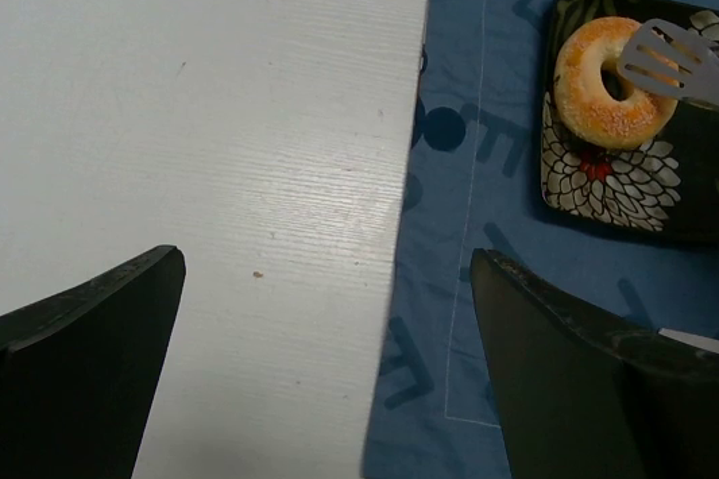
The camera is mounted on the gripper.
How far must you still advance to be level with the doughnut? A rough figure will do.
roughly 203 millimeters
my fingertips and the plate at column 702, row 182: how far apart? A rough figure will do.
roughly 388 millimeters
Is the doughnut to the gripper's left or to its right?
right
